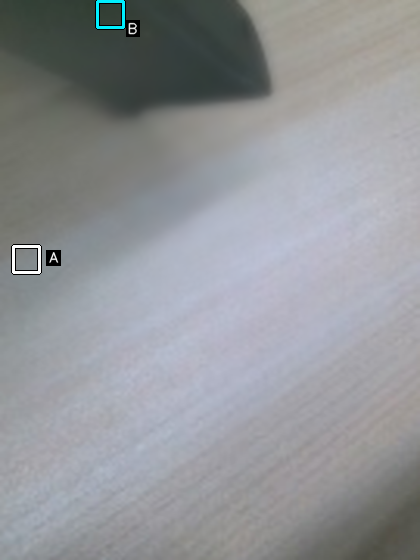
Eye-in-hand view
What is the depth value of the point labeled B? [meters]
Around 0.069 m
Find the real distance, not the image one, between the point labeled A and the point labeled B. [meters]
Around 0.041 m
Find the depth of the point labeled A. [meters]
Around 0.099 m
